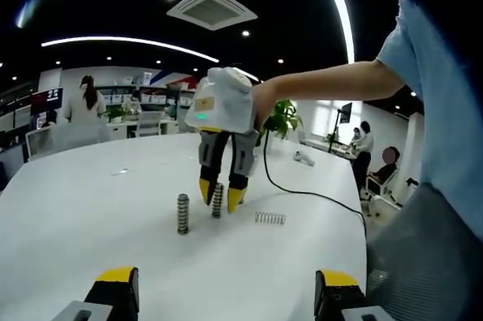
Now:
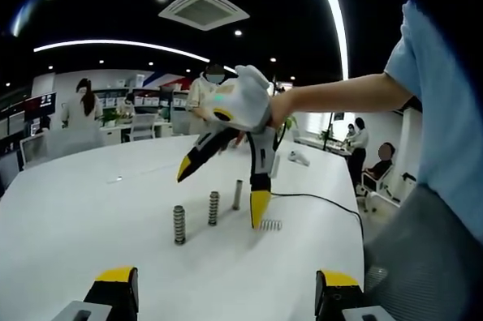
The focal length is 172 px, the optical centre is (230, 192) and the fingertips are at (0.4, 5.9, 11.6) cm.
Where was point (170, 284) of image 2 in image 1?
[171, 274]
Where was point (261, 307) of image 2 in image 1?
[262, 301]
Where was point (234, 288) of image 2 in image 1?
[235, 280]
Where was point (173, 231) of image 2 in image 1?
[176, 220]
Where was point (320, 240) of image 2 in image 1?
[323, 237]
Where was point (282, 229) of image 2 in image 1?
[285, 224]
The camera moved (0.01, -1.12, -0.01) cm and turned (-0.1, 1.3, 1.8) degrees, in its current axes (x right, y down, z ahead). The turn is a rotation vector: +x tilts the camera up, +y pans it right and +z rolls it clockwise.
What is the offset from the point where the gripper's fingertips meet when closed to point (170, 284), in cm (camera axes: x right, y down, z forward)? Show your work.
Match in image 1: (171, 274)
Lens distortion: too large to triangulate
Depth: about 16.5 cm
Right of the camera: about -6.7 cm
Down from the camera: about 10.3 cm
From the fingertips = (right, down, depth) - fingertips = (-6.7, 10.3, 16.5) - (0.4, 5.9, 11.6) = (-7.1, 4.4, 4.9) cm
Would closing now pinch that exact spot? no
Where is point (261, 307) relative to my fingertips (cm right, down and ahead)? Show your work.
Match in image 1: (262, 301)
Lens distortion: too large to triangulate
Depth: about 15.1 cm
Right of the camera: about 3.3 cm
Down from the camera: about 12.3 cm
From the fingertips = (right, down, depth) - fingertips = (3.3, 12.3, 15.1) - (0.4, 5.9, 11.6) = (2.9, 6.4, 3.5) cm
Would closing now pinch that exact spot? no
